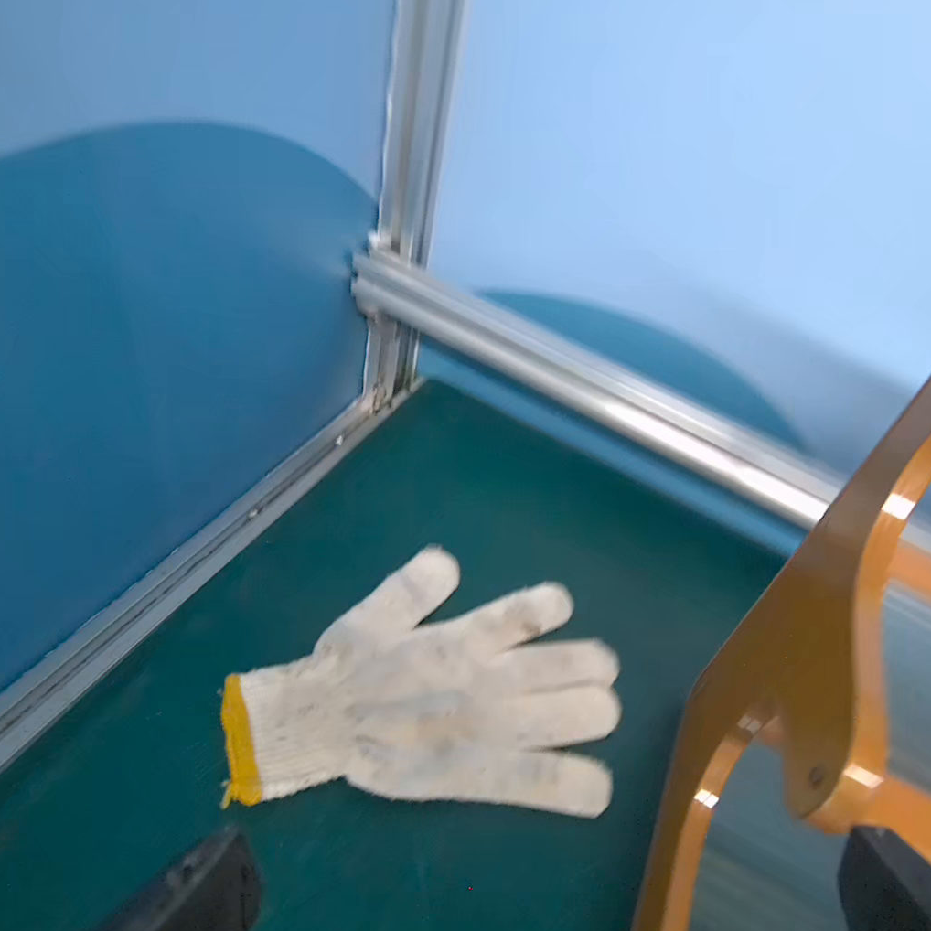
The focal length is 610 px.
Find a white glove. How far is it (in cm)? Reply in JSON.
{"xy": [429, 713], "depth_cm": 30.8}
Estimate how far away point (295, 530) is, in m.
0.373
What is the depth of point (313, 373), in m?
0.450
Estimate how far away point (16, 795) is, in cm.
25.2
